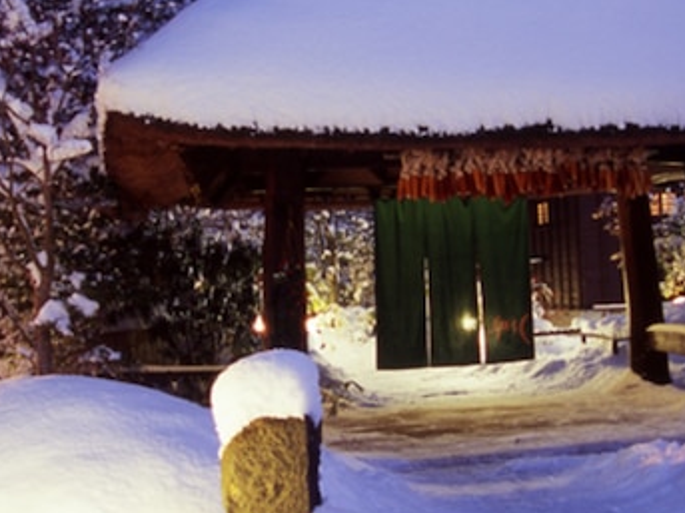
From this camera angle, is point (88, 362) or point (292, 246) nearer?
point (292, 246)

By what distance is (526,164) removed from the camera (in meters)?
9.03

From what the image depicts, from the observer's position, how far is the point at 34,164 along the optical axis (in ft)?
31.3

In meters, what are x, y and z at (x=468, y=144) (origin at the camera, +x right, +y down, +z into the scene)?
(1.08, -0.95, 7.65)

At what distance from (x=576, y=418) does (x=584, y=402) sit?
146 cm

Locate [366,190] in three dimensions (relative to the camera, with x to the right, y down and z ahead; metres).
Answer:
(0.35, -0.94, 12.95)

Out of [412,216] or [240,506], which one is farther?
[412,216]

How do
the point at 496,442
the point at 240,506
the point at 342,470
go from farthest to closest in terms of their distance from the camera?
the point at 496,442
the point at 342,470
the point at 240,506

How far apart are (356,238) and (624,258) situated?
1329 cm

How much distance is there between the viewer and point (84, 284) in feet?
37.7

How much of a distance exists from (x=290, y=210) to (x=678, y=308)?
37.0 ft

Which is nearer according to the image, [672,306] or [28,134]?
[28,134]

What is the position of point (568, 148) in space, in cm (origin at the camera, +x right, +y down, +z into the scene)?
(212, -101, 837)

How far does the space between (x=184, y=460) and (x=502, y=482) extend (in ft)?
9.08

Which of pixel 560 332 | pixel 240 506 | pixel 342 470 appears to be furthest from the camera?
pixel 560 332

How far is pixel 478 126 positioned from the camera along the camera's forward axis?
7.59 metres

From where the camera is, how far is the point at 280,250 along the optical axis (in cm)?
889

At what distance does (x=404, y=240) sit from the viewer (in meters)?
12.1

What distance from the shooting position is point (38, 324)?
931 cm

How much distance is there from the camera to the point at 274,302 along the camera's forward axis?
882cm

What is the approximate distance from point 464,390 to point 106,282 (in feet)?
21.4

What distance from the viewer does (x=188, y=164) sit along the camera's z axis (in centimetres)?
920

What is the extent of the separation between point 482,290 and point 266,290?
13.9 feet
